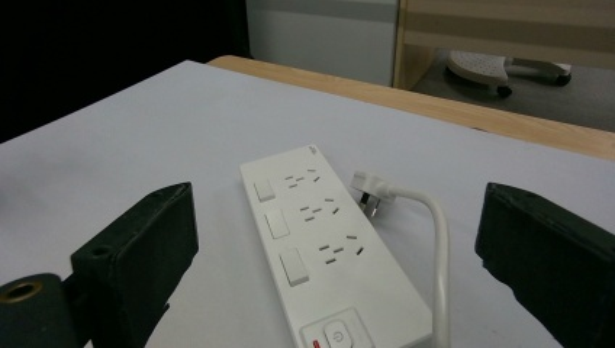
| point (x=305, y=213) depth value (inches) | 10.4 |
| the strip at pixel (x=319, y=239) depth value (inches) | 9.6 |
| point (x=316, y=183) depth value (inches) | 11.5 |
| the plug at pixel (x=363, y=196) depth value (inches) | 10.9 |
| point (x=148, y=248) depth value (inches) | 2.7 |
